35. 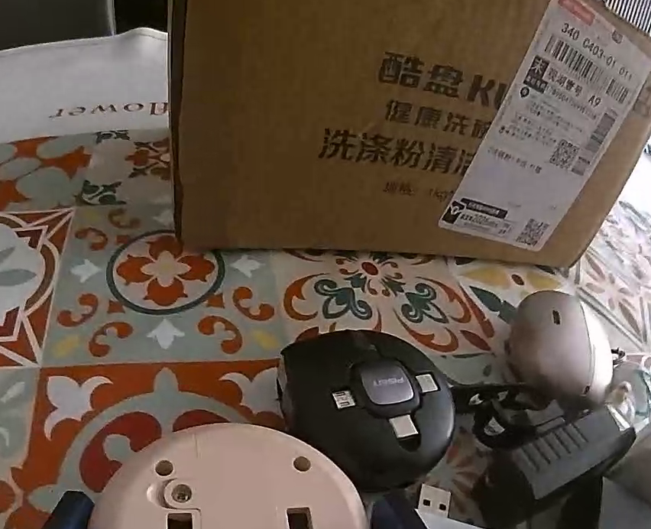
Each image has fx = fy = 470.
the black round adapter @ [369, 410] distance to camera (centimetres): 13.1
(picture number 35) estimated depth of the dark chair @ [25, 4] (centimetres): 46.6
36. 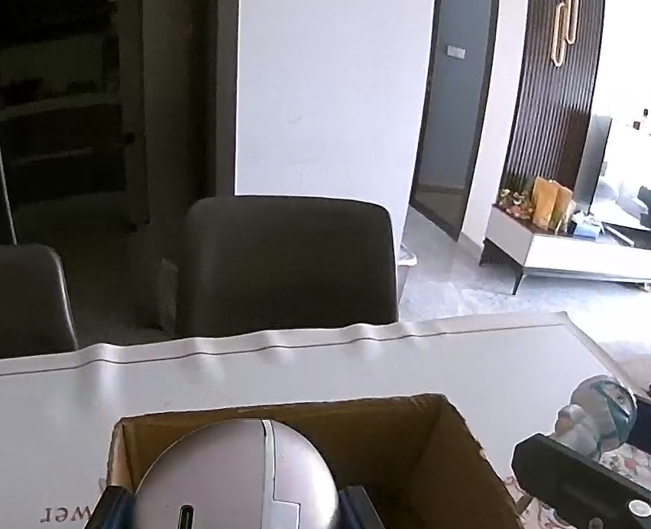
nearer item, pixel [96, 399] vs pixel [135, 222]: pixel [96, 399]
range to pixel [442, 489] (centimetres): 31.8
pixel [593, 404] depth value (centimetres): 13.7
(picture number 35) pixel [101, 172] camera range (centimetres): 24.3
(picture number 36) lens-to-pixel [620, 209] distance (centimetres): 310.0
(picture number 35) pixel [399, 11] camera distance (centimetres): 14.5
